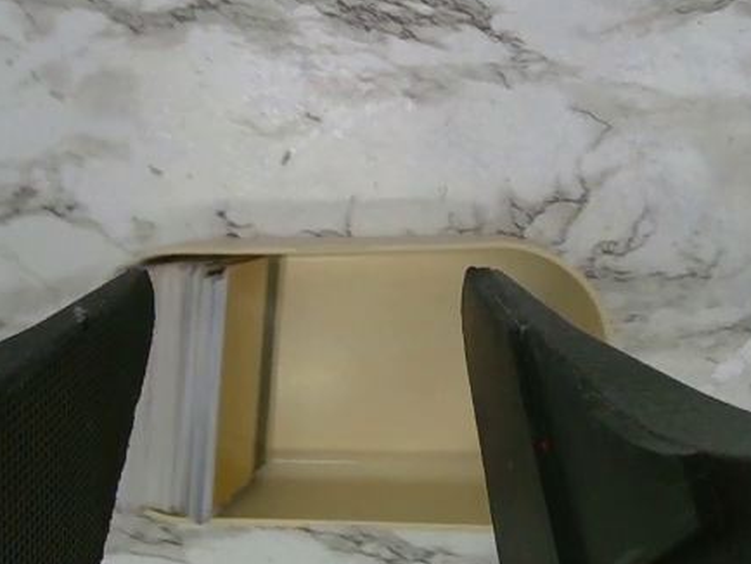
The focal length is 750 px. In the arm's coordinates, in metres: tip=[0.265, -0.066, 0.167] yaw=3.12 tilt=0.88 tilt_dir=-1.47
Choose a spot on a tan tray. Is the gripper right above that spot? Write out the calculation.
Tan tray: pixel (345, 431)
Where the gripper would land: (366, 243)
Gap right in the picture ≈ -0.012 m
Gap up in the picture ≈ -0.080 m
Picture right, in the arm's axes = (cos(yaw), sin(yaw)) = (cos(3.12), sin(3.12)) = (-1.000, 0.022)
Picture up, in the arm's axes = (-sin(yaw), cos(yaw)) = (-0.022, -1.000)
Move = gap right · picture right + gap up · picture up = -0.012 · (-1.000, 0.022) + (-0.080) · (-0.022, -1.000) = (0.014, 0.080) m
Goal = tip + move = (0.265, -0.066) + (0.014, 0.080) = (0.279, 0.014) m
Length of the move = √(0.014² + 0.080²) = 0.081 m
Lined up (within 0.02 m)? 0.081 ≥ 0.02, so no
